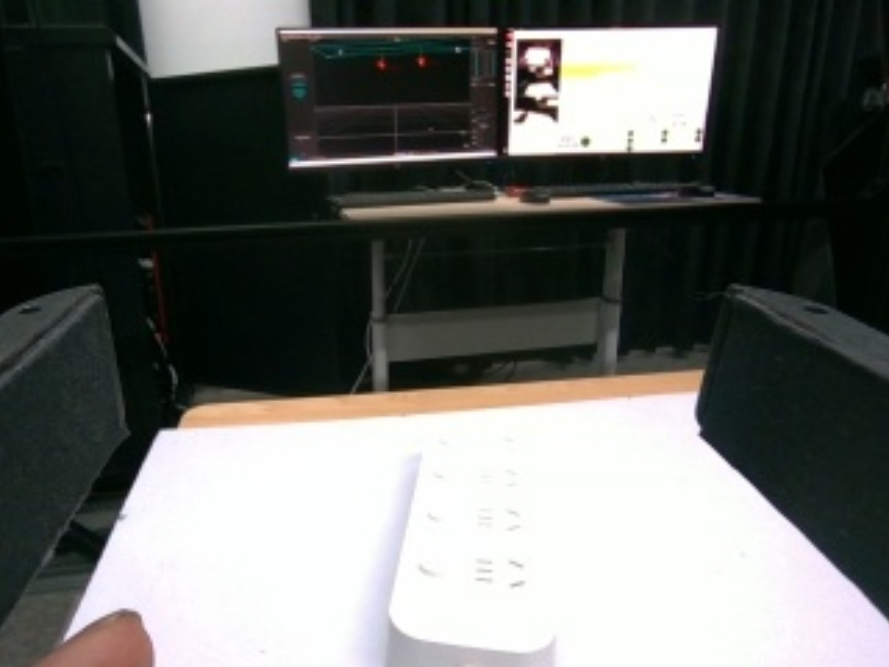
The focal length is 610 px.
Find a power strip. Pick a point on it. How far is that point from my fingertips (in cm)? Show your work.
Where the fingertips would meet: at (418, 344), depth ≈ 11.2 cm
Power strip: at (473, 618), depth ≈ 24.7 cm
Forward = object depth - fingertip depth = 24.7 - 11.2 = 13.5 cm
Right of the fingertips ≈ 3.5 cm
Down from the fingertips ≈ 11.5 cm
Distance = sqrt(forward^2 + right^2 + down^2) = sqrt(13.5^2 + 3.5^2 + 11.5^2) = 18.1 cm
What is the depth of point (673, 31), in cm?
176.3
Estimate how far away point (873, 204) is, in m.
1.321
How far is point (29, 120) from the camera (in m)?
1.401
